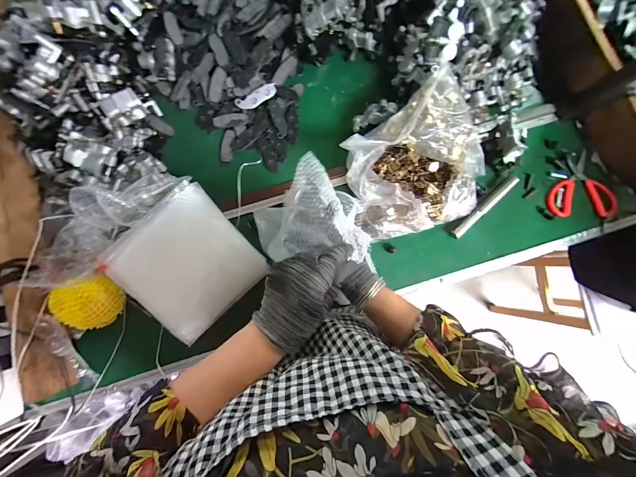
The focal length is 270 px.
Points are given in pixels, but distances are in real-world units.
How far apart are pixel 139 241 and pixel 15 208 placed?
263 millimetres

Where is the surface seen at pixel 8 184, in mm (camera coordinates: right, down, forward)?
(-582, -101, 516)

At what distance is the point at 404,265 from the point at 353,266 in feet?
0.95

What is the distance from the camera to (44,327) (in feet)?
1.57

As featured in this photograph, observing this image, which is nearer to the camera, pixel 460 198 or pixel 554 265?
pixel 460 198

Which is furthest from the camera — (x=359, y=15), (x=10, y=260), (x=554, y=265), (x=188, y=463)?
(x=554, y=265)

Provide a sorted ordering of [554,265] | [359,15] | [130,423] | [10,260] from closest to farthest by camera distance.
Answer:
[130,423]
[10,260]
[359,15]
[554,265]

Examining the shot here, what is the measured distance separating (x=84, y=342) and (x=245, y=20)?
72.5 centimetres

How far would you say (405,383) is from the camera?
0.20 meters

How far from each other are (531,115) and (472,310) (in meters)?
0.92

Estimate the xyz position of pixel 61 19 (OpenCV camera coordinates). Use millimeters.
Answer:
(-453, -388, 485)

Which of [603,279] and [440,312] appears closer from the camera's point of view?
[440,312]

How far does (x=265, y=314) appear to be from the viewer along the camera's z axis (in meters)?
0.30

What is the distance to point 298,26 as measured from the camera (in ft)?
1.84

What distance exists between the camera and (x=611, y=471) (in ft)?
0.50

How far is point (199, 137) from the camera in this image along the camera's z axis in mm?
612

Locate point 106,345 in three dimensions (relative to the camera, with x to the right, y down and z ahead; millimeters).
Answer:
(-415, 210, 537)

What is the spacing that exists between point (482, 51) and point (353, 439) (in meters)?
0.69

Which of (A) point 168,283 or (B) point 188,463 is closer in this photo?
(B) point 188,463

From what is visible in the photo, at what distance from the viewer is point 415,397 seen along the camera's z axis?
7.35 inches

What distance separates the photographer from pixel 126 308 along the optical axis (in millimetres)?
548

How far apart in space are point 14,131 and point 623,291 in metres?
1.39

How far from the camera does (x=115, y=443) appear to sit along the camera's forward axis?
242mm
